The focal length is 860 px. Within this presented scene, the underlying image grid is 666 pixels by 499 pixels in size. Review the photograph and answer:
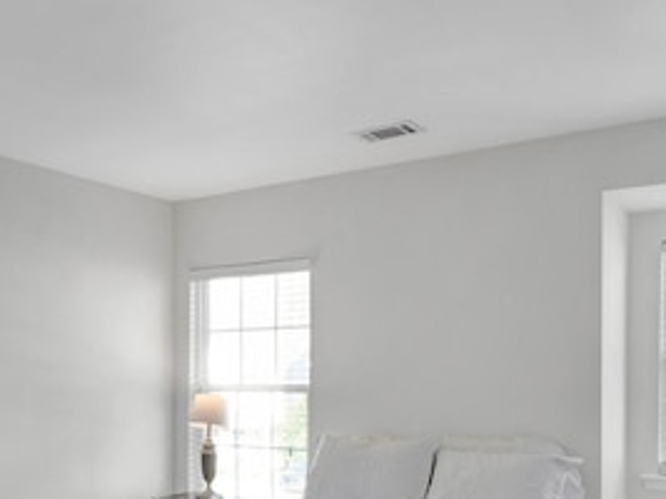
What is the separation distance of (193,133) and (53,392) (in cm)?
166

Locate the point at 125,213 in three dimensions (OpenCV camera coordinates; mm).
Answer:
(-1277, -216, 5223)

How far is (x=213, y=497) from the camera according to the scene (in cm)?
471

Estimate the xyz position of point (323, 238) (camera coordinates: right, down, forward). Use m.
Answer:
(-0.07, -0.05, 5.00)

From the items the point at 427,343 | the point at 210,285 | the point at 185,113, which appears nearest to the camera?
the point at 185,113

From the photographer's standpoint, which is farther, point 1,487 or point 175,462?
point 175,462

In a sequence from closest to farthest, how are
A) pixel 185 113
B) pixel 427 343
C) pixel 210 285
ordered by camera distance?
pixel 185 113 → pixel 427 343 → pixel 210 285

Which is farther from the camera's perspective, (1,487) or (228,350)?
(228,350)

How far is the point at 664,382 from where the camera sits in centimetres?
442

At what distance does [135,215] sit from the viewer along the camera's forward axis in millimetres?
5305

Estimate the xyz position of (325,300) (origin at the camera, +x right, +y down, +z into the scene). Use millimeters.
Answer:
(-55, 302, 4943)

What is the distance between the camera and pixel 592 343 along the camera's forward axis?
4.18 metres

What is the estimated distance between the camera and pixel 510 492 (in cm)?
384

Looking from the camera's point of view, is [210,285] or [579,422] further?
[210,285]

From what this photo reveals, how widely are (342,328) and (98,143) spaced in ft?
5.48

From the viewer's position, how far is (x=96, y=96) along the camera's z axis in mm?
3579

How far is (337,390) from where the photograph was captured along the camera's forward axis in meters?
4.84

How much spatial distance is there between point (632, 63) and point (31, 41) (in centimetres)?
219

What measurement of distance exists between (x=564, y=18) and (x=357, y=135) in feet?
4.66

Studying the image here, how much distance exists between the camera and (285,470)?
199 inches

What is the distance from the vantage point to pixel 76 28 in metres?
2.93

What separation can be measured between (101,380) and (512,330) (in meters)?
2.34

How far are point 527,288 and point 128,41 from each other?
2.32 metres
